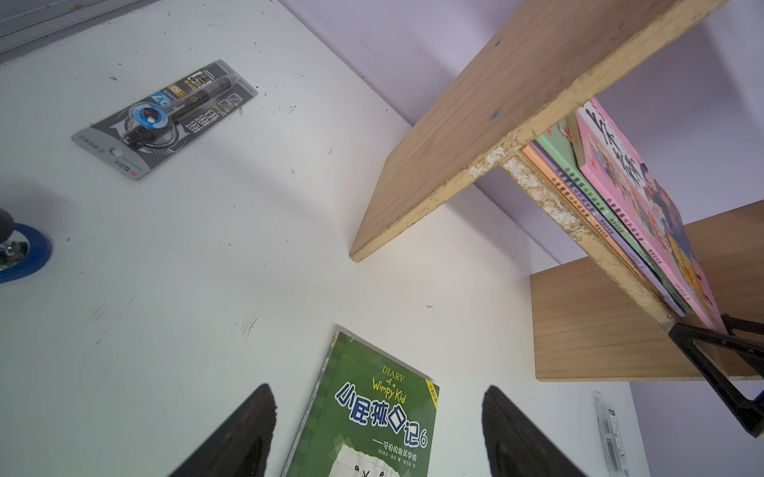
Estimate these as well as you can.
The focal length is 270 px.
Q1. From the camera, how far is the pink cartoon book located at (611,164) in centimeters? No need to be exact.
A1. 22 centimetres

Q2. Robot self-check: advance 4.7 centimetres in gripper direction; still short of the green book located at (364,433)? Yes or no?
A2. yes

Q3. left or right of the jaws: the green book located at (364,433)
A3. left

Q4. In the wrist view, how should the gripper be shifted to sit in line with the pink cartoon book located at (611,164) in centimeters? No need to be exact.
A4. right: 19 centimetres, up: 4 centimetres

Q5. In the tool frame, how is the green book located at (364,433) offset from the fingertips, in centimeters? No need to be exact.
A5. left: 1 centimetre, down: 19 centimetres, forward: 9 centimetres

